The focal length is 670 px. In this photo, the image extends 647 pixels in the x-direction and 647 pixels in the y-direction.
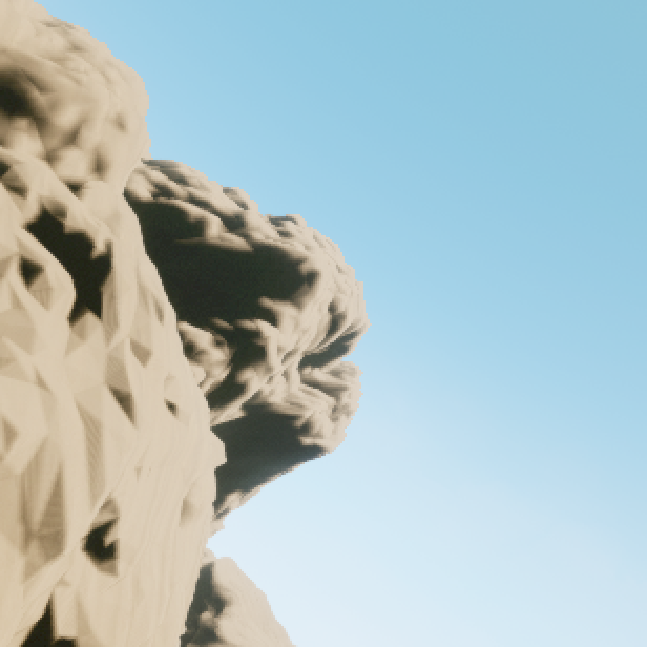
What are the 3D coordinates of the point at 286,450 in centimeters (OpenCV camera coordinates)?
(-300, 929, 4913)

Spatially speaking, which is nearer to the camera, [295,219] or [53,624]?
[53,624]

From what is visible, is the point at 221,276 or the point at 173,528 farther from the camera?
the point at 221,276

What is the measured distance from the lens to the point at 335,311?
1920 inches

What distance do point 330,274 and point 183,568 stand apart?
26.1 m

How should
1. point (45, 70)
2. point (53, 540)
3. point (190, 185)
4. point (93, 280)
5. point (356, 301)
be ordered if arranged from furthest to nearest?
1. point (356, 301)
2. point (190, 185)
3. point (45, 70)
4. point (93, 280)
5. point (53, 540)

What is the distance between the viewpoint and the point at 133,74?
2953cm

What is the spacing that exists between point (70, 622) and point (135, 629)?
98.2 inches

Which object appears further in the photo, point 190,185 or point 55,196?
point 190,185

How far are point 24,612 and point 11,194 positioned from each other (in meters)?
11.6

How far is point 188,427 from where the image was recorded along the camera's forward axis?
20682 millimetres

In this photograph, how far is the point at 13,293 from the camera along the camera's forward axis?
634 inches

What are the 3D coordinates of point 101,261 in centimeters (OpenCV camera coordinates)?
(-670, -185, 1940)

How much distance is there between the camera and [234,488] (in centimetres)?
5226

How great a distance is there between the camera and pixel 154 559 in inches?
755

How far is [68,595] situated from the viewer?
1545 cm

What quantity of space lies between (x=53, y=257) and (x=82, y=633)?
9934 millimetres

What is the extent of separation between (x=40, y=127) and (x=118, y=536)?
14765 millimetres

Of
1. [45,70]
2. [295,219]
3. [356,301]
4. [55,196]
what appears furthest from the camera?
[356,301]

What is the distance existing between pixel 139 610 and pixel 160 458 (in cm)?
408

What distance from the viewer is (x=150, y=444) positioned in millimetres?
17749

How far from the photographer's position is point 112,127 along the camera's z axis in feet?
83.4

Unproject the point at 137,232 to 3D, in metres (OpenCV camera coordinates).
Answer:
(-6.47, -3.13, 22.38)
